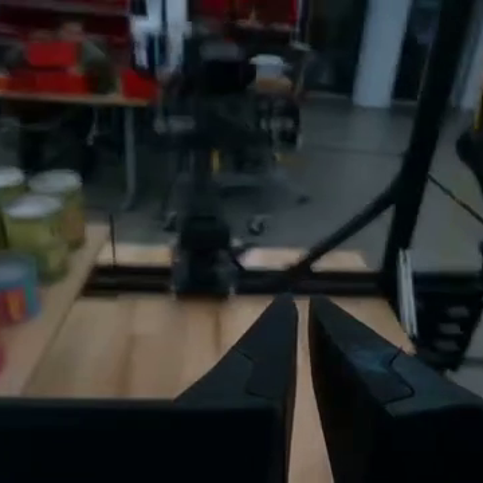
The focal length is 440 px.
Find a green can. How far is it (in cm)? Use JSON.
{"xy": [32, 213], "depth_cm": 51.1}
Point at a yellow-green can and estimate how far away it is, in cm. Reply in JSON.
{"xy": [0, 180], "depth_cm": 58.7}
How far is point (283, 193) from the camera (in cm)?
365.9
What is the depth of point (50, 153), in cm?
325.1
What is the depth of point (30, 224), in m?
0.51
